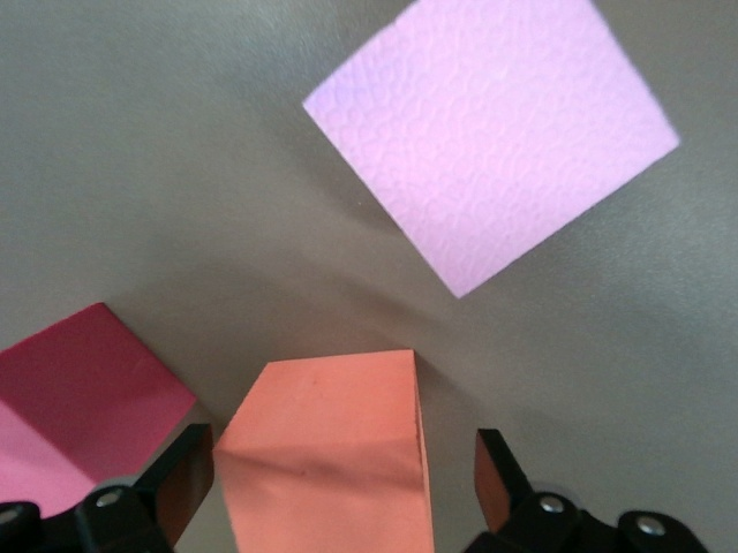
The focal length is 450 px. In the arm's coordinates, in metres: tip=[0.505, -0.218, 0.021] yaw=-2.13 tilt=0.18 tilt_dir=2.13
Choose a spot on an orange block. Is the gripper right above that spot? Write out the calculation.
Orange block: pixel (328, 449)
Going straight down, the gripper lands at: (344, 450)
Error right in the picture ≈ 0.000 m
Error up in the picture ≈ 0.021 m
Picture right, in the arm's axes = (cos(yaw), sin(yaw)) = (cos(-2.13), sin(-2.13)) = (-0.531, -0.848)
Picture up, in the arm's axes = (-sin(yaw), cos(yaw)) = (0.848, -0.531)
Move = error right × picture right + error up × picture up = 0.000 × (-0.531, -0.848) + 0.021 × (0.848, -0.531) = (0.018, -0.011) m
Goal = tip + move = (0.505, -0.218) + (0.018, -0.011) = (0.523, -0.229) m
Distance to move = √(0.018² + (-0.011)²) = 0.021 m
Lined up (within 0.02 m)? 0.021 ≥ 0.02, so no
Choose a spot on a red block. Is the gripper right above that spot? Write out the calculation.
Red block: pixel (85, 380)
Going straight down, the gripper lands at: (344, 450)
Error right in the picture ≈ -0.094 m
Error up in the picture ≈ 0.029 m
Picture right, in the arm's axes = (cos(yaw), sin(yaw)) = (cos(-2.13), sin(-2.13)) = (-0.531, -0.848)
Picture up, in the arm's axes = (-sin(yaw), cos(yaw)) = (0.848, -0.531)
Move = error right × picture right + error up × picture up = -0.094 × (-0.531, -0.848) + 0.029 × (0.848, -0.531) = (0.075, 0.064) m
Goal = tip + move = (0.505, -0.218) + (0.075, 0.064) = (0.580, -0.154) m
Distance to move = √(0.075² + 0.064²) = 0.099 m
Lined up (within 0.02 m)? 0.099 ≥ 0.02, so no
